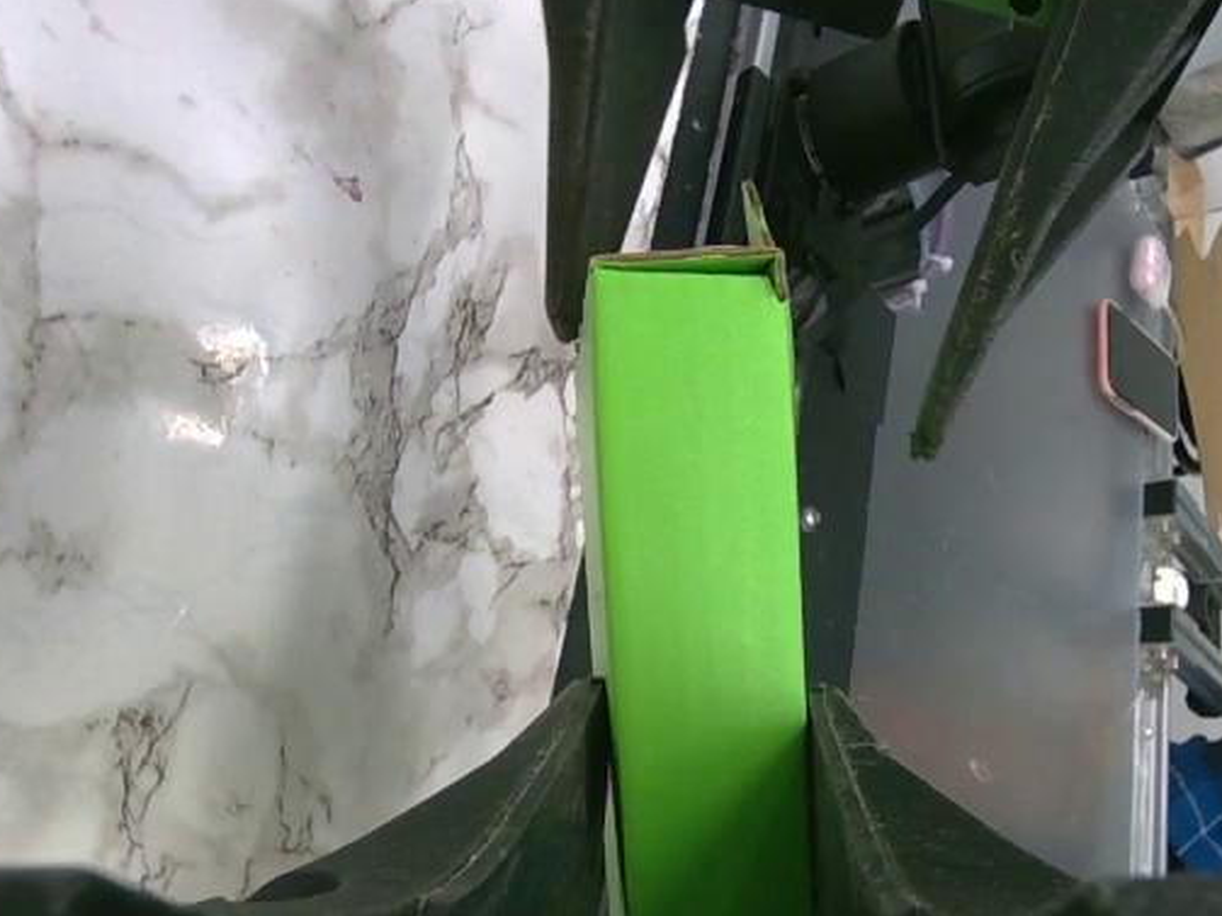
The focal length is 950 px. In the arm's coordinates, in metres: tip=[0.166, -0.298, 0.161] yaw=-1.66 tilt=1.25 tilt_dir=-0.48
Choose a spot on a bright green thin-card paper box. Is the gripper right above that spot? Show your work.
Bright green thin-card paper box: at (688, 351)
Where the gripper would land: (291, 730)
Offset right in the image: about -0.030 m (measured in the arm's xy plane; from this camera angle, the point appears right of the landing spot)
Offset up in the image: about 0.042 m
Image right, in the arm's axes = (cos(yaw), sin(yaw)) = (cos(-1.66), sin(-1.66)) = (-0.089, -0.996)
Image up, in the arm's axes = (-sin(yaw), cos(yaw)) = (0.996, -0.089)
Move = offset right * image right + offset up * image up = -0.030 * (-0.089, -0.996) + 0.042 * (0.996, -0.089) = (0.045, 0.026) m
Goal = tip + move = (0.166, -0.298) + (0.045, 0.026) = (0.211, -0.272) m
Length of the move = sqrt(0.045^2 + 0.026^2) = 0.052 m
Lined up (within 0.02 m)? 0.052 >= 0.02, so no
